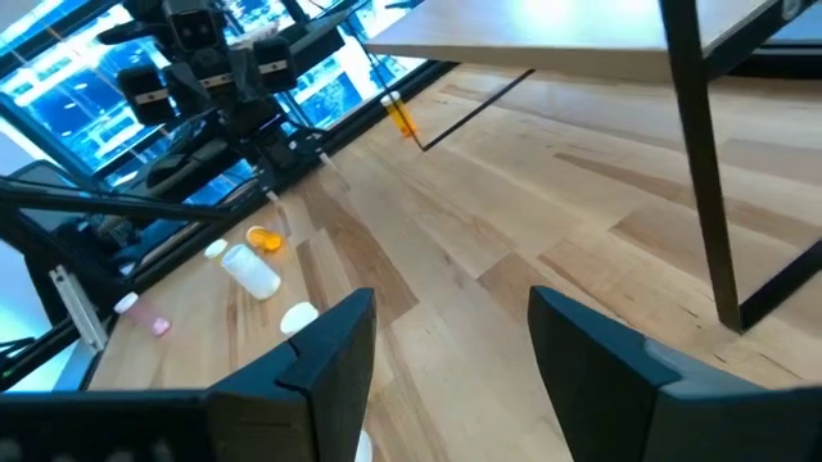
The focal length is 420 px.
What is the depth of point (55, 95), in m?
2.759
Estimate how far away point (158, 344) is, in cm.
51.3
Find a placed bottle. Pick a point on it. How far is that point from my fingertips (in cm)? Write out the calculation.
Where the fingertips would meet: pixel (459, 301), depth ≈ 10.9 cm
Placed bottle: pixel (244, 265), depth ≈ 43.7 cm
Ahead = object depth − fingertip depth = 43.7 − 10.9 = 32.8 cm
Right of the fingertips ≈ -19.4 cm
Down from the fingertips ≈ 1.7 cm
Straight-line distance = √(ahead² + right² + down²) = √(32.8² + (-19.4)² + 1.7²) = 38.1 cm
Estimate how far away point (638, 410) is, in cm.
6.2
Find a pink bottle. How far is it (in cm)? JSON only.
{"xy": [132, 307], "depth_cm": 66.1}
